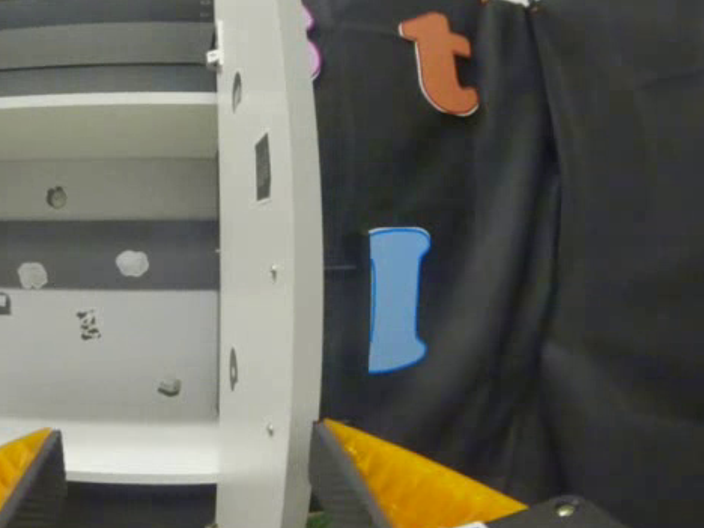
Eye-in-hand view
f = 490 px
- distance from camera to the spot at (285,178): 22.9 cm
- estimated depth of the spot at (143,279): 70.4 cm
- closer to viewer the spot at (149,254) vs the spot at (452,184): The spot at (149,254)
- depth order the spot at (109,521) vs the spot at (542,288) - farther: The spot at (542,288)
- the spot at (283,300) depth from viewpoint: 23.4 cm
